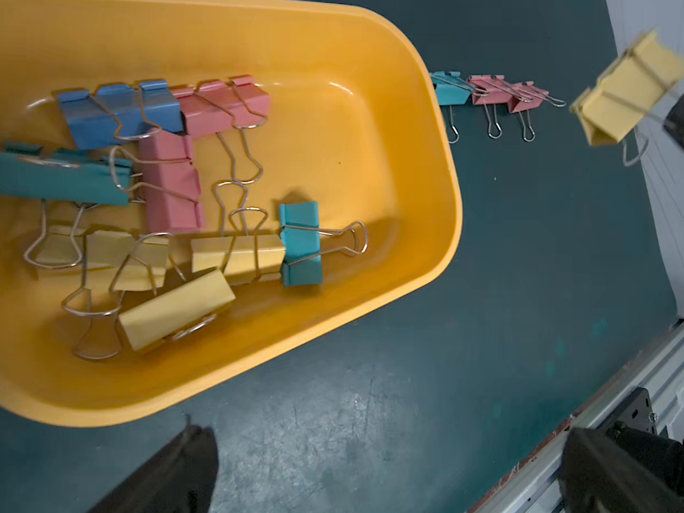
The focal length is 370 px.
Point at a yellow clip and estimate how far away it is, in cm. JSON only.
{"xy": [644, 74], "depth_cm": 17.7}
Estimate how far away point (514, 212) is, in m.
0.377
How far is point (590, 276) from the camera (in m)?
0.442
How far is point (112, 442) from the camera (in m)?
0.187
